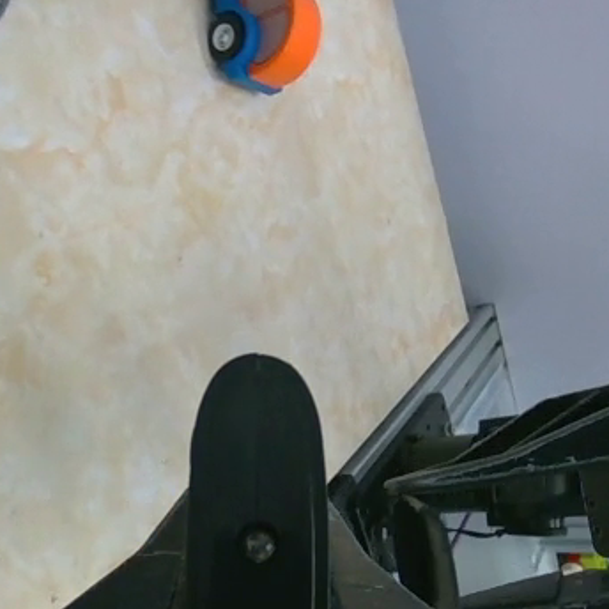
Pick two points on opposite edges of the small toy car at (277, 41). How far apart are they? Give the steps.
Actual span ≈ 6.7 cm
Edges: (209, 41), (319, 41)
Span in the image = 319 − 209 = 110 px
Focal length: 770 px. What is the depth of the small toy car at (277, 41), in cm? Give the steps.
Depth = focal length × actual span / span in the image = 770 × 6.7 / 110 = 46.9 cm
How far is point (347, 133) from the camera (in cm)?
61.1
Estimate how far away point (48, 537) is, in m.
0.34
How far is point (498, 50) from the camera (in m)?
0.74
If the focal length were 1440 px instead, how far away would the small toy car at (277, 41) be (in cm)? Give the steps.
Depth = focal length × actual span / span in the image = 1440 × 6.7 / 110 = 87.7 cm
